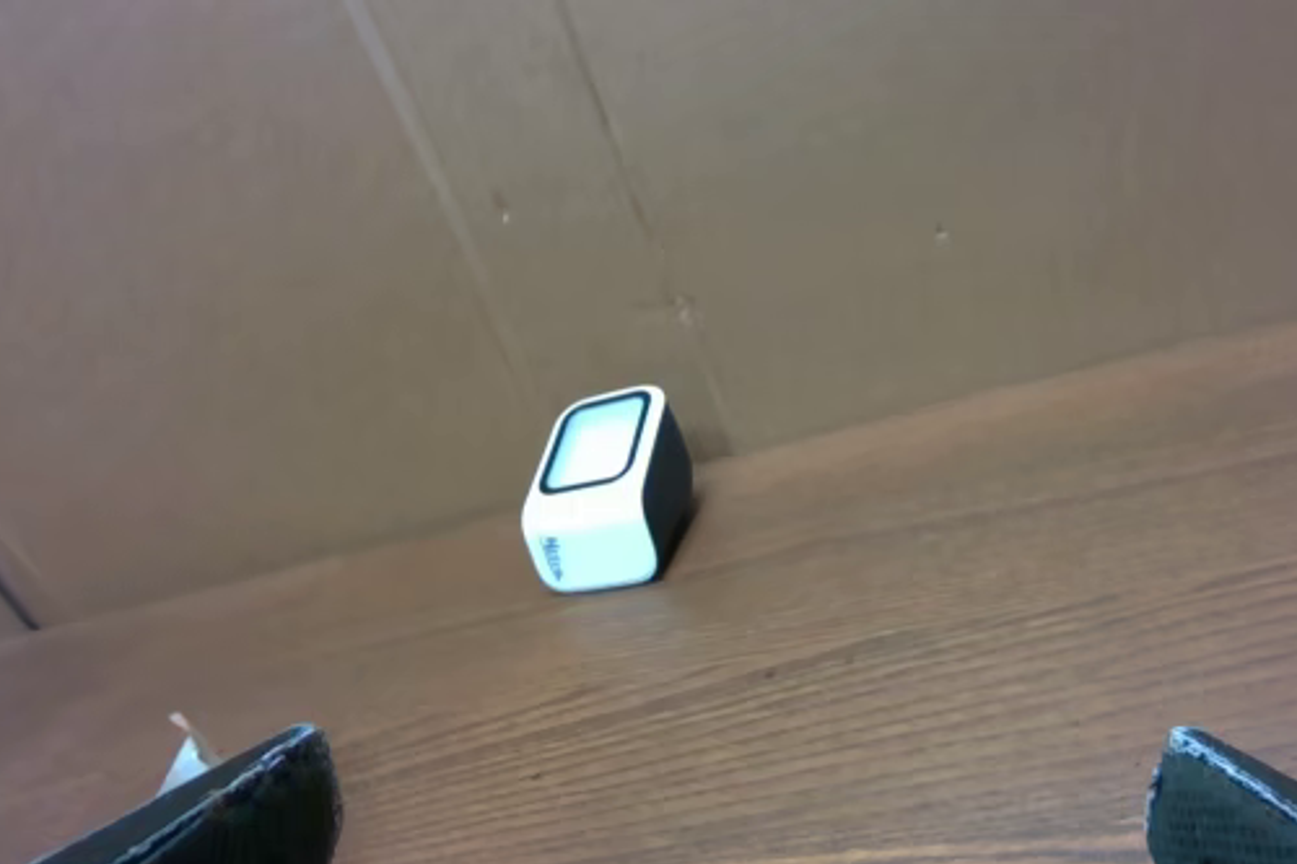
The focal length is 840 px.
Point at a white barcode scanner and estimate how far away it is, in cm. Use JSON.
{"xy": [605, 509], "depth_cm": 51.4}
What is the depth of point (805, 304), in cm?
60.7
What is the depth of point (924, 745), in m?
0.337
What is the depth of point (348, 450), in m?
0.742
